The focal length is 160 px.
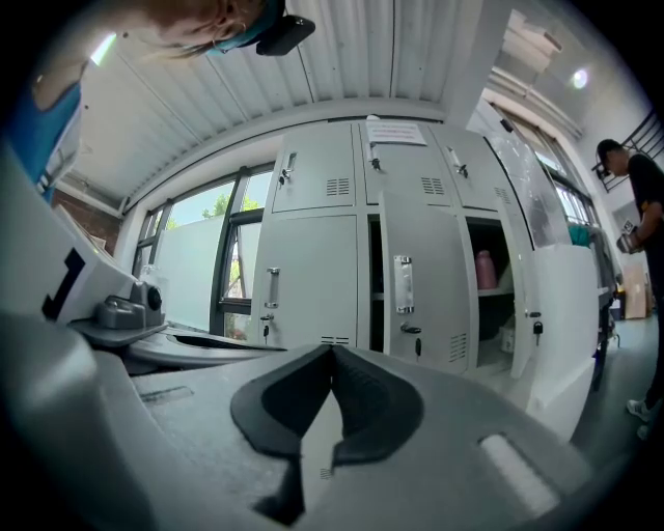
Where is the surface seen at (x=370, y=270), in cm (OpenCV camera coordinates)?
(9.4, 1.3, 38.3)

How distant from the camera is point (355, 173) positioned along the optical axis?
455 millimetres

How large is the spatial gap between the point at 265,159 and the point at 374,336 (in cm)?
200.0

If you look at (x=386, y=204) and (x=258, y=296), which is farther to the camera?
(x=258, y=296)

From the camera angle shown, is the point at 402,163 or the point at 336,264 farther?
the point at 402,163

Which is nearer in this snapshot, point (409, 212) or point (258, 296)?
point (409, 212)

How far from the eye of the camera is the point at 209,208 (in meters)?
1.658

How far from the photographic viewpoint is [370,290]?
37.2 centimetres

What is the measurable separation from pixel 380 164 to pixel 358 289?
0.405 m

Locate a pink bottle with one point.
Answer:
(483, 269)

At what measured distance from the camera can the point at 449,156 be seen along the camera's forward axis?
42.1cm

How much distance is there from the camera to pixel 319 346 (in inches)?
4.01

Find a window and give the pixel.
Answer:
[202,269]

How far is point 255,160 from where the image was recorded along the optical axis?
4.965 ft

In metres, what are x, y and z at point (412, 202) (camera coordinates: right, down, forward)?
(0.187, -0.147, 0.333)

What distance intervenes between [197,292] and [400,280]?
198.1cm

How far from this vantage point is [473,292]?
325 mm

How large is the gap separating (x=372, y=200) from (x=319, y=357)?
16.90 inches

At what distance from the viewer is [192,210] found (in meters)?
1.748
